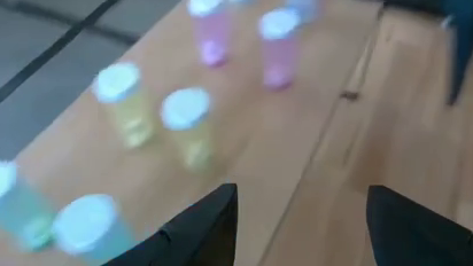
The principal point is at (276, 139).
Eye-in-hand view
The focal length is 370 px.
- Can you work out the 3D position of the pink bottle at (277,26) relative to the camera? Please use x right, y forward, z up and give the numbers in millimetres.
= 1, 270, 81
